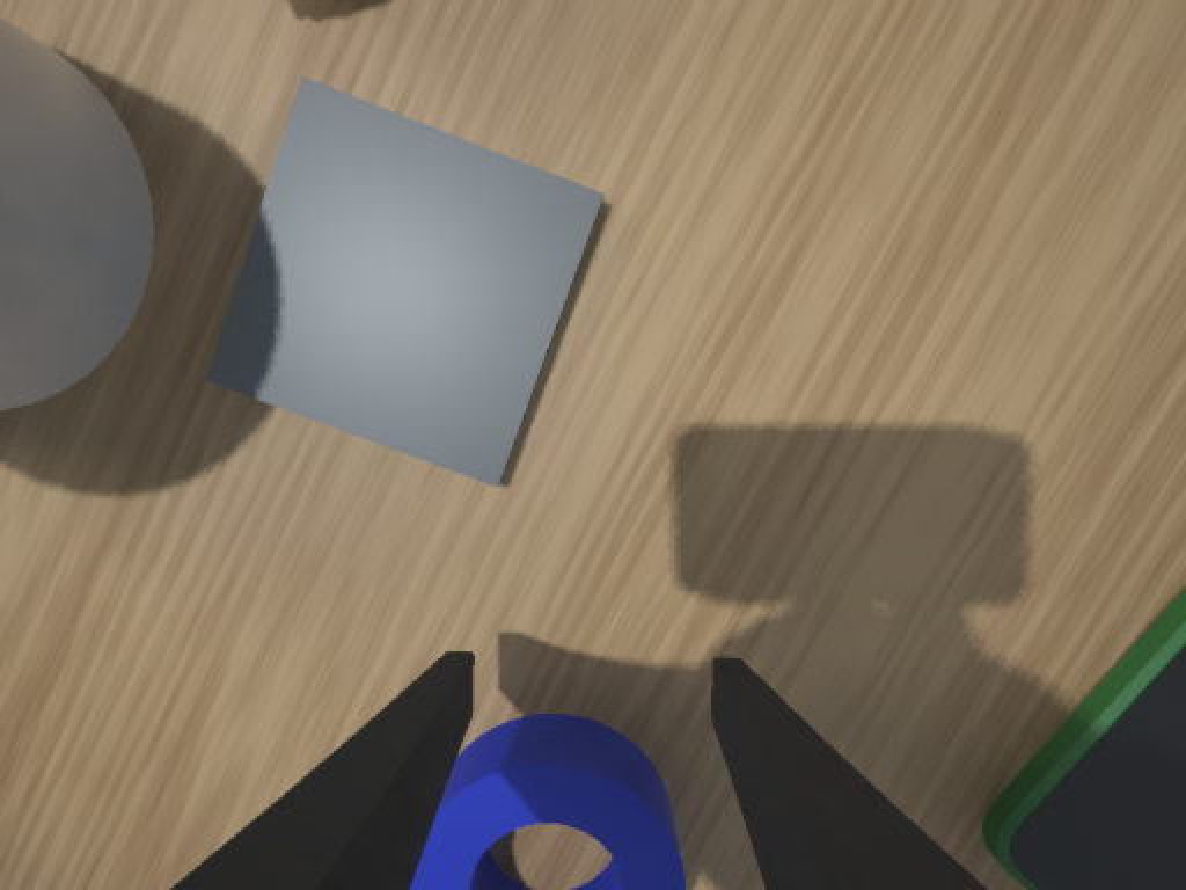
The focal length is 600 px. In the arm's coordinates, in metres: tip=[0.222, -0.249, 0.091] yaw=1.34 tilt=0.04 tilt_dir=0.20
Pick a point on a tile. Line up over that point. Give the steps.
Tile: pixel (404, 283)
Where the gripper would land: (592, 644)
Error right in the image ~ -0.041 m
Error up in the image ~ 0.080 m
Image right, in the arm's axes = (cos(yaw), sin(yaw)) = (cos(1.34), sin(1.34)) = (0.229, 0.973)
Image up, in the arm's axes = (-sin(yaw), cos(yaw)) = (-0.973, 0.229)
Move = error right * image right + error up * image up = -0.041 * (0.229, 0.973) + 0.080 * (-0.973, 0.229) = (-0.087, -0.022) m
Target = tip + move = (0.222, -0.249) + (-0.087, -0.022) = (0.135, -0.271) m
Distance to move = sqrt((-0.087)**2 + (-0.022)**2) = 0.090 m
Lined up already (within 0.02 m)? 0.090 >= 0.02, so no
